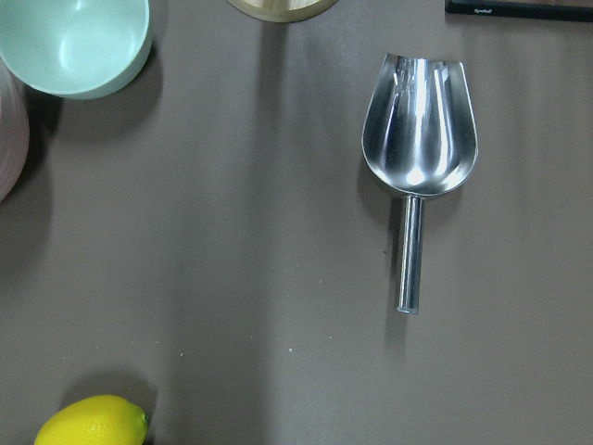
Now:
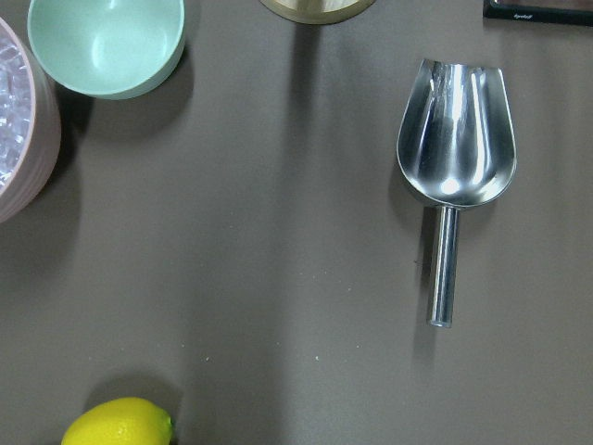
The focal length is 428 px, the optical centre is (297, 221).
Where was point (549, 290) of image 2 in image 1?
[515, 276]
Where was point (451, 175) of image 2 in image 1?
[416, 166]
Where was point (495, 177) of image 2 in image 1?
[458, 167]
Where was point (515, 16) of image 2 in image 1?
[476, 10]
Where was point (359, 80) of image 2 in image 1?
[326, 76]
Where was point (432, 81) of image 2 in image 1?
[395, 75]
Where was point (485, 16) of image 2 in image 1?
[447, 11]
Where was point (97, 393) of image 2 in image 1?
[72, 393]
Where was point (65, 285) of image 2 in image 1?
[37, 285]
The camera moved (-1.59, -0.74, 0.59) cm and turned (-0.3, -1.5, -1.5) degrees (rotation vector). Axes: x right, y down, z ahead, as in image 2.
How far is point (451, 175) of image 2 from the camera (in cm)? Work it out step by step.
In image 1: (416, 166)
Lens distortion: small
Corrected for the turn = (416, 166) rotated by (0.3, 1.5, 1.5) degrees = (430, 167)
Shift in x = 430 - 451 = -21 px
Pixels from centre = 430 - 297 = 133 px
Depth = (focal length * move right - pixels from centre * move ahead) / shift = (428 * (-1.59) - 133 * 0.59) / (-21) = (-680.52 - 78.47) / (-21) = -758.99 / (-21) = 36.1 cm
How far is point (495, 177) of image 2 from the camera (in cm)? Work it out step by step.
In image 1: (458, 167)
Lens distortion: small
Corrected for the turn = (458, 167) rotated by (0.3, 1.5, 1.5) degrees = (472, 169)
Shift in x = 472 - 495 = -23 px
Pixels from centre = 472 - 297 = 175 px
Depth = (focal length * move right - pixels from centre * move ahead) / shift = (428 * (-1.59) - 175 * 0.59) / (-23) = (-680.52 - 103.25) / (-23) = -783.77 / (-23) = 34.1 cm
